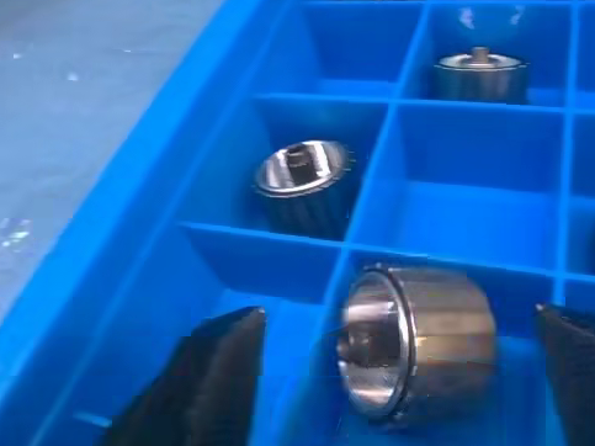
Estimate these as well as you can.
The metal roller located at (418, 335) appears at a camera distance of 0.108 metres.
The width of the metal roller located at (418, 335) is 0.038 metres.
